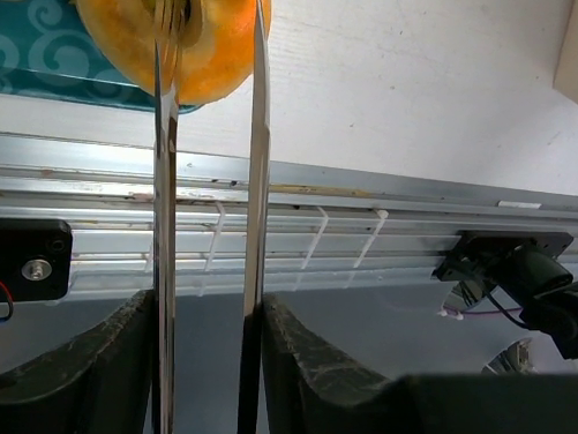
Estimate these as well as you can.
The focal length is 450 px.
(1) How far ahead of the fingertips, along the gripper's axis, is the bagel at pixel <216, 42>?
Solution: 0.126 m
